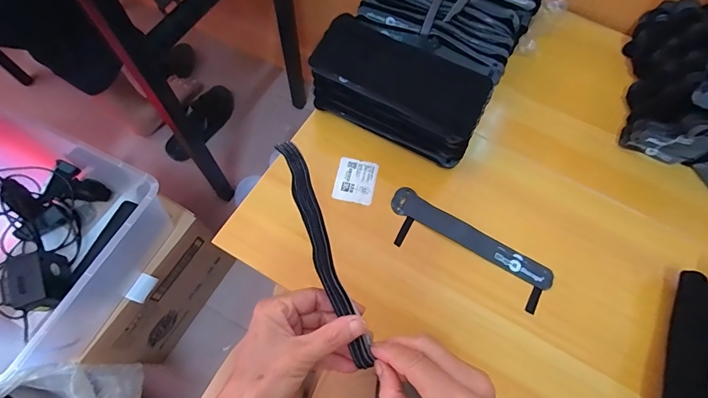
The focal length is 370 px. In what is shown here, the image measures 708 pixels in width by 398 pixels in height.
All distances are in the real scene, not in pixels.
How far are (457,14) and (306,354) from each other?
1.433 feet

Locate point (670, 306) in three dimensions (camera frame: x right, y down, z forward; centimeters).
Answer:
(34.6, 11.8, 40.6)

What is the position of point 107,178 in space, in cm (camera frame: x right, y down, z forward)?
(-46.0, -3.9, 69.2)

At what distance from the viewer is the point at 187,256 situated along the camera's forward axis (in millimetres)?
705

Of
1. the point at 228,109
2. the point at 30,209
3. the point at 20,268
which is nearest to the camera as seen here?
the point at 20,268

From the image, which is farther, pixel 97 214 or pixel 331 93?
pixel 97 214

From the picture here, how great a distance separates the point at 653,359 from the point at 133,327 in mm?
756

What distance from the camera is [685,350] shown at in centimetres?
37.2

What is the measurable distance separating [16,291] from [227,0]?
926 millimetres

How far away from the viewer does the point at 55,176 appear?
63.1 cm

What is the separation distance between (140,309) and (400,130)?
539mm

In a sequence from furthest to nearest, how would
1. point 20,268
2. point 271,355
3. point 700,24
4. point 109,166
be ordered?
point 109,166 → point 20,268 → point 700,24 → point 271,355

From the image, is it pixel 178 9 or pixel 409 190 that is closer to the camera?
pixel 409 190

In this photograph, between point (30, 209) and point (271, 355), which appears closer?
point (271, 355)

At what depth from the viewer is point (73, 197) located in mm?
649

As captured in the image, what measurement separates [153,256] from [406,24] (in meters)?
0.55

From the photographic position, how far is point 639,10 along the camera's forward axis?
1.834ft

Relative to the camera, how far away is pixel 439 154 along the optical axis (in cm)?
45.3

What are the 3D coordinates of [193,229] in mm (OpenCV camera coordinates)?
(-294, 55, 678)

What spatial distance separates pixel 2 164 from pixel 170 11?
0.37 meters

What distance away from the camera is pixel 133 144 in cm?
108.3

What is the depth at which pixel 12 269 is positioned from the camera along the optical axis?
0.56m

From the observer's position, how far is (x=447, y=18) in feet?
1.54
